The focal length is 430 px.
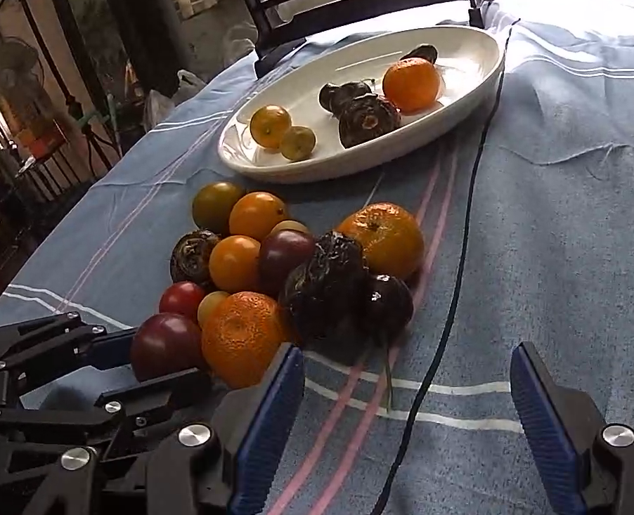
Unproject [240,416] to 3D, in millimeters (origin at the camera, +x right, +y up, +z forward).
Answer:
(-18, -34, 90)

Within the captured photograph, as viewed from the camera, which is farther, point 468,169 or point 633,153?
point 468,169

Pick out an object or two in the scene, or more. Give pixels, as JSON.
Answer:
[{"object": "thin black cable", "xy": [463, 242]}]

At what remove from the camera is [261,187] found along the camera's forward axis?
34.0 cm

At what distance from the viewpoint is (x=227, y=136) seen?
14.89 inches

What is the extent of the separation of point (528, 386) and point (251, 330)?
0.120 metres

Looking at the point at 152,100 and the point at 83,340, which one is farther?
the point at 152,100

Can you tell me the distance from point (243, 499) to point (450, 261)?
15.7 centimetres

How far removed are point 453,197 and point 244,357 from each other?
14.4cm

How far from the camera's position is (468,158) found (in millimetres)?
251

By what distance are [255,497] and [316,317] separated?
93mm

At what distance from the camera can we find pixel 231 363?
181 millimetres

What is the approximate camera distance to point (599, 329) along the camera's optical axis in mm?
136

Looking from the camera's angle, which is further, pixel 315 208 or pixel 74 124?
pixel 74 124

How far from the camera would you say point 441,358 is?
16.4 cm

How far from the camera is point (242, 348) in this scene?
0.180 meters

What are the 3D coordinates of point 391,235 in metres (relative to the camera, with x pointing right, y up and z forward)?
(0.034, 0.010, 0.193)

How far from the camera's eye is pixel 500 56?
0.901 feet
